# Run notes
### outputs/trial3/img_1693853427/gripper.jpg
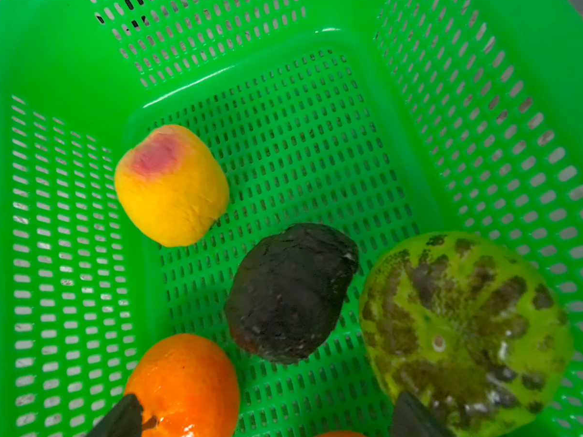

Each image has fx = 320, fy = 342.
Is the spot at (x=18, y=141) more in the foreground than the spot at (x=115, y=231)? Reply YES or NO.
YES.

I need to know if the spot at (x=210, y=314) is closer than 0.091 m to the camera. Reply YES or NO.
NO.

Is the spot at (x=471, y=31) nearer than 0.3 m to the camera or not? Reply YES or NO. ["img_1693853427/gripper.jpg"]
YES.

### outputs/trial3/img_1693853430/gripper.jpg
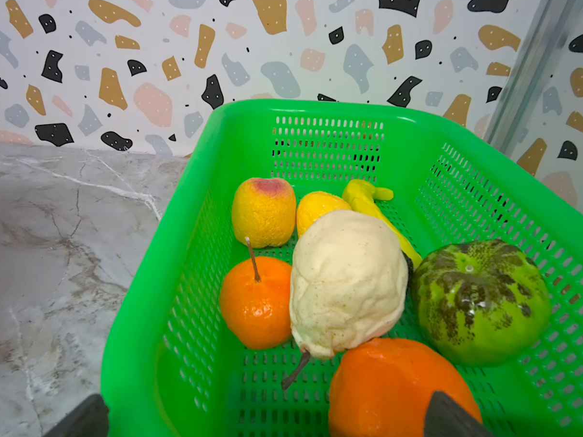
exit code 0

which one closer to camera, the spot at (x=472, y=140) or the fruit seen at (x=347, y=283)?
The fruit seen at (x=347, y=283).

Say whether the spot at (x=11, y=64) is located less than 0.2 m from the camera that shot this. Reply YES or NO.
NO.

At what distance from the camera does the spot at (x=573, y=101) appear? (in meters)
0.388 m.

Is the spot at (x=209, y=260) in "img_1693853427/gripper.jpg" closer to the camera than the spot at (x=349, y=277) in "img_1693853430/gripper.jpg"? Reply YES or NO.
NO.

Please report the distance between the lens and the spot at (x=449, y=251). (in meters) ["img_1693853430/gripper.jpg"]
0.224 m.

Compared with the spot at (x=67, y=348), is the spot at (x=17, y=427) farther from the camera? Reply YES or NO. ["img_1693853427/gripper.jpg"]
NO.

